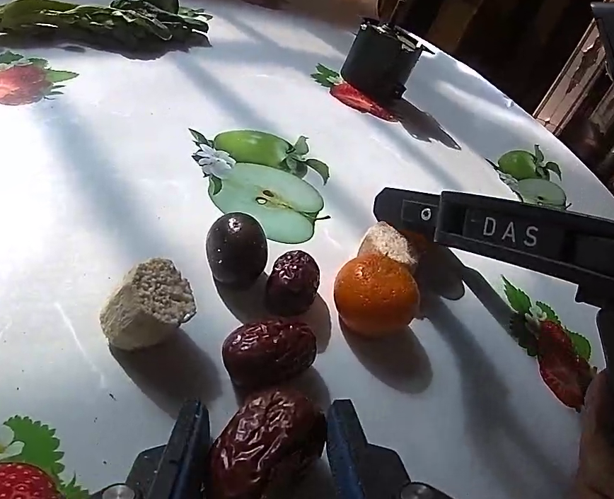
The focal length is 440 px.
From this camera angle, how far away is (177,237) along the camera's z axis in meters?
0.17

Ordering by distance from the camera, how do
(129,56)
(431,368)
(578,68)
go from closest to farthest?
1. (431,368)
2. (129,56)
3. (578,68)

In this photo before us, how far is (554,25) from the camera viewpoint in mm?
1205

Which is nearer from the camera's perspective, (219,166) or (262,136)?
(219,166)

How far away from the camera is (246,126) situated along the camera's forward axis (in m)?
0.25

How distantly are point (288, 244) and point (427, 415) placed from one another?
93 mm

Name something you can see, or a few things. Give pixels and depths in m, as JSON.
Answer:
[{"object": "dark round fruit", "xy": [236, 248], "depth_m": 0.151}, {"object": "wrinkled red date", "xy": [263, 459], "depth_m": 0.095}, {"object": "pale cut chunk", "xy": [148, 303], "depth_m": 0.117}]

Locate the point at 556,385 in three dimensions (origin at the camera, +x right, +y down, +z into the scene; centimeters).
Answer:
(13.2, 6.7, 19.3)

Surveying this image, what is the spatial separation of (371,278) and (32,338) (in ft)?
0.39

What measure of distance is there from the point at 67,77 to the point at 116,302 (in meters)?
0.19

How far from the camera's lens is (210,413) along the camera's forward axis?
0.12 m

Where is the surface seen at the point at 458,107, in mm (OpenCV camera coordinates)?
(160, -151, 420)

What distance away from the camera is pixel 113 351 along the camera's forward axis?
0.12m

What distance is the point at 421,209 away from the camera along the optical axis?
181mm

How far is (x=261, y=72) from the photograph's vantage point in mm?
316

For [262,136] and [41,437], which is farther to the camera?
[262,136]

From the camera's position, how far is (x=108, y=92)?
9.00 inches

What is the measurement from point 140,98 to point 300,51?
0.671 feet
